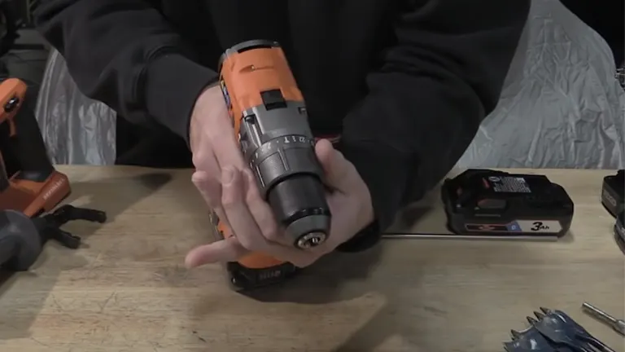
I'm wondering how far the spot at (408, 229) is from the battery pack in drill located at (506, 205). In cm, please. About 8.9 cm, straight-line.
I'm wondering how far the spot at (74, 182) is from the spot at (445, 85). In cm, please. About 37.0 cm, straight-line.
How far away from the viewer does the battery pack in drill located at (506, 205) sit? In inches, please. 38.8 in from the camera.
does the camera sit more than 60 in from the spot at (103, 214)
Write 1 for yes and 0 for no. 0
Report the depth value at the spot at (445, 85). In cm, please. I'd estimate 93.6 cm.
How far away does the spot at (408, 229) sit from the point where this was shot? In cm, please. Its depth is about 100.5 cm.
